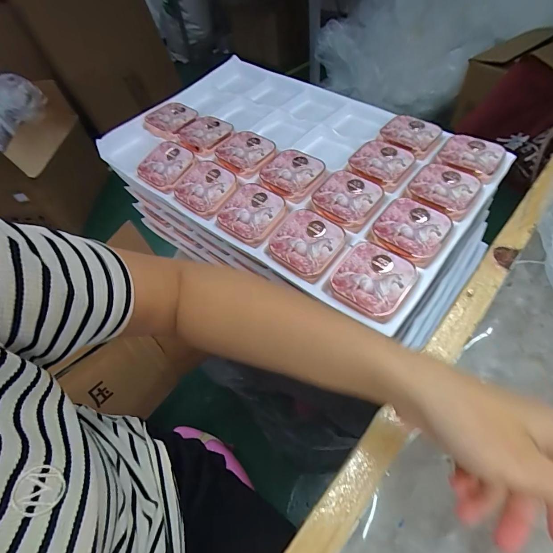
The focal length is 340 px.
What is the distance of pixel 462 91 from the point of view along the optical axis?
1585 mm

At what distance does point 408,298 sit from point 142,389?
0.653 metres

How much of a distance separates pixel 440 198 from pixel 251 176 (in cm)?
25.3

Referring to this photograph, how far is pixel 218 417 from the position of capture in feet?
3.251

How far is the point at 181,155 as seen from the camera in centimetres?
52.3

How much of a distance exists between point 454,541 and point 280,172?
424mm

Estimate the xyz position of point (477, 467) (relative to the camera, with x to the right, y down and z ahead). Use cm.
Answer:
(11.0, 10.5, 18.7)

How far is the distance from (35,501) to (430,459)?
0.925ft

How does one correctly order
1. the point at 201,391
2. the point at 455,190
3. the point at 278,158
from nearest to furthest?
the point at 455,190 < the point at 278,158 < the point at 201,391

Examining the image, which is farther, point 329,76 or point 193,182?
point 329,76

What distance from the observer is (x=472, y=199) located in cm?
41.5

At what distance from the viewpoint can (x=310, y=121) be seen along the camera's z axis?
1.801 ft

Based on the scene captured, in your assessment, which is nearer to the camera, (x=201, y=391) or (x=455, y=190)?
(x=455, y=190)

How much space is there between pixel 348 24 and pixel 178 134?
1435mm

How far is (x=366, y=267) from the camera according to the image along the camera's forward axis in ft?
1.233

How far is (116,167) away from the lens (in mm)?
555

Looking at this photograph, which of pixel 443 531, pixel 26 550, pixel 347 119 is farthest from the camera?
pixel 347 119

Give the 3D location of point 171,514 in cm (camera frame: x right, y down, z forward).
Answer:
(-9.7, 22.2, 31.7)

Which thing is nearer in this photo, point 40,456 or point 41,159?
point 40,456

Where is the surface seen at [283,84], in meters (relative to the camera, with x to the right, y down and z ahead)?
(0.014, -0.371, 0.660)

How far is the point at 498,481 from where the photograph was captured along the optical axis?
18.3 cm

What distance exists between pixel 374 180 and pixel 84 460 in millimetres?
417

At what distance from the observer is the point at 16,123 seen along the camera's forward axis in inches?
56.19
